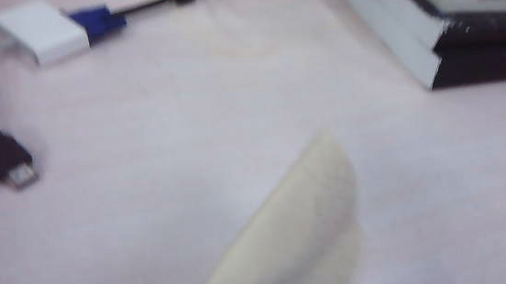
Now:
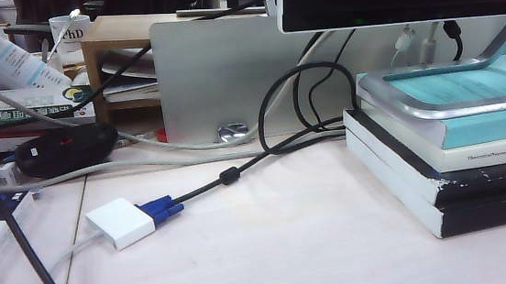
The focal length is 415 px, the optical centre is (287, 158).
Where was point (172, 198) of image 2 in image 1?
[110, 9]
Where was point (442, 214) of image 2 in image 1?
[439, 61]
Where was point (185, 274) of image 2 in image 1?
[133, 103]
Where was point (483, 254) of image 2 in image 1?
[472, 109]
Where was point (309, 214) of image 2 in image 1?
[283, 50]
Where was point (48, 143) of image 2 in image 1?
out of view
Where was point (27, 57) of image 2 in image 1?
out of view
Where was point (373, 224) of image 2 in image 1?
[357, 68]
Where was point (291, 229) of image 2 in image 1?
[263, 64]
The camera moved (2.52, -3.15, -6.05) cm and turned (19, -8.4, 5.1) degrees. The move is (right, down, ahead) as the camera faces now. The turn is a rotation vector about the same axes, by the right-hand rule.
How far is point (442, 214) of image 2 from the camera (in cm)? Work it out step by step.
In image 1: (439, 61)
Lens distortion: small
Corrected for the turn = (439, 61) rotated by (-19, 8.4, -5.1) degrees = (504, 182)
Disparity in x = 504 − 442 = 62 px
Pixels from centre = 504 − 287 = 217 px
Depth = (focal length × move right − pixels from centre × move ahead) ÷ disparity = (415 × 2.52 − 217 × (-6.05)) ÷ 62 = (1045.8 − (-1312.85)) ÷ 62 = 2358.65 ÷ 62 = 38.0 cm
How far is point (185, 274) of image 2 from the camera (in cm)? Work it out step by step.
In image 1: (133, 103)
Lens distortion: small
Corrected for the turn = (133, 103) rotated by (-19, 8.4, -5.1) degrees = (200, 253)
Disparity in y = 253 − 274 = -21 px
Pixels from centre = 253 − 158 = 95 px
Depth = (focal length × move down − pixels from centre × move ahead) ÷ disparity = (415 × (-3.15) − 95 × (-6.05)) ÷ (-21) = (-1307.25 − (-574.75)) ÷ (-21) = -732.5 ÷ (-21) = 34.9 cm
